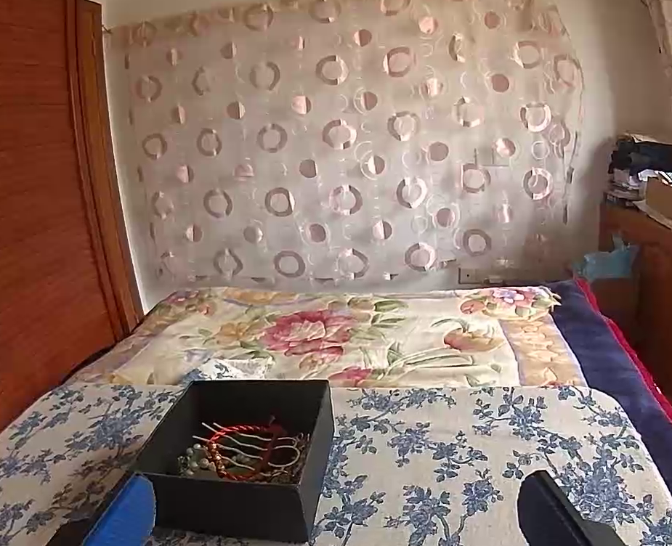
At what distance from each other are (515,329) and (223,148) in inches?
64.93

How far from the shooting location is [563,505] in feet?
0.25

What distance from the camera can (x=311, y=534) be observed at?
0.27 meters

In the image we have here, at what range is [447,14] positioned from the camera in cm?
184.6

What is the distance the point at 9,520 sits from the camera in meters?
0.27

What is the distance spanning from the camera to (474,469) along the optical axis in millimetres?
316

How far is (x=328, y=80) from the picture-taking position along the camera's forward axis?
2017 mm

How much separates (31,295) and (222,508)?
107.2 centimetres

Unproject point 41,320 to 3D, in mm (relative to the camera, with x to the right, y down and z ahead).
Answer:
(-819, 97, 1047)

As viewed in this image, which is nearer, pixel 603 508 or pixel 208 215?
pixel 603 508

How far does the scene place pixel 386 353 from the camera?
1143 mm

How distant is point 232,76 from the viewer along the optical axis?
205.5cm

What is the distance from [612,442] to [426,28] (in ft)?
6.75

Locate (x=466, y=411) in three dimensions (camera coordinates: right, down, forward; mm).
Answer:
(123, 127, 392)

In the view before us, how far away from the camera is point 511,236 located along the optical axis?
6.847 feet

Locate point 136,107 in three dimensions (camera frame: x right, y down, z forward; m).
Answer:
(-1.053, -0.936, 2.138)

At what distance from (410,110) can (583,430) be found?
1912mm

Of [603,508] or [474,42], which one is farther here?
[474,42]

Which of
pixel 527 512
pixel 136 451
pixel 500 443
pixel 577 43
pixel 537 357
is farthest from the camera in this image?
pixel 577 43

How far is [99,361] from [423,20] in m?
1.96

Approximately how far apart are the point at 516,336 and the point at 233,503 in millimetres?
1054

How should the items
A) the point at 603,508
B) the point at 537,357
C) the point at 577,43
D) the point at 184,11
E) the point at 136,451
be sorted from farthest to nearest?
the point at 184,11, the point at 577,43, the point at 537,357, the point at 136,451, the point at 603,508
